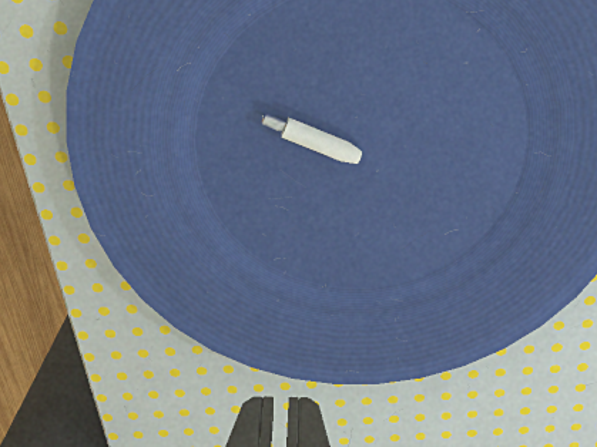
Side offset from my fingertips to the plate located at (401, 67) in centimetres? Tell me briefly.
My estimate is 4 centimetres right.
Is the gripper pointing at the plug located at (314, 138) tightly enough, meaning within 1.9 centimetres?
No.
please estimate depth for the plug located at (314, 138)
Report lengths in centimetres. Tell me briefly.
Close to 32 centimetres.
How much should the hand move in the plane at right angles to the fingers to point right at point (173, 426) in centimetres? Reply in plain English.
8 centimetres left and 22 centimetres down to line up with point (173, 426).
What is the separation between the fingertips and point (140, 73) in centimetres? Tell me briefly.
21 centimetres, roughly.
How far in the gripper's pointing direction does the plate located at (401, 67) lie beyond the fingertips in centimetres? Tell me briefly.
21 centimetres along the approach axis.
